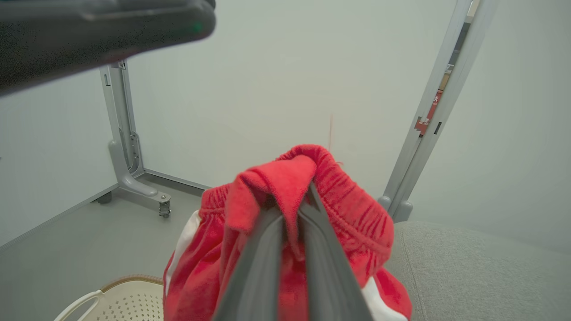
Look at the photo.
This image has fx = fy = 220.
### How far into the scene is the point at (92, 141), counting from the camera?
In this image, the depth of the point at (92, 141) is roughly 67.5 cm.

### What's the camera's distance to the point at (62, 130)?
From where the picture was taken, the point at (62, 130) is about 58.7 cm away.

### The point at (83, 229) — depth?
The point at (83, 229) appears at a camera distance of 70.3 cm.

